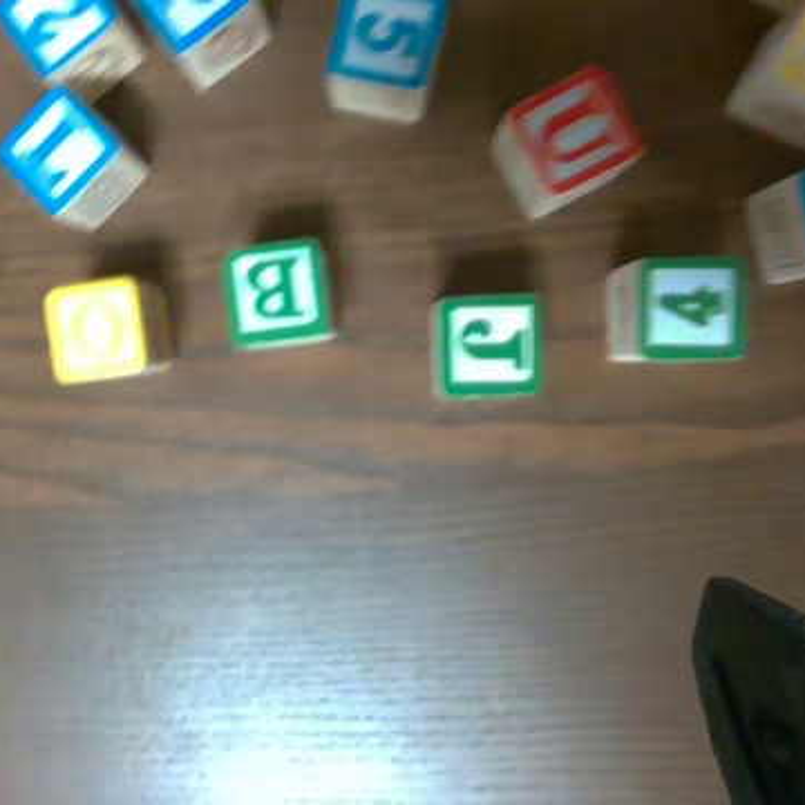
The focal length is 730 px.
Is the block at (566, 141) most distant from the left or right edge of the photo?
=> left
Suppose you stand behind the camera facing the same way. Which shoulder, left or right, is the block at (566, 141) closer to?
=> right
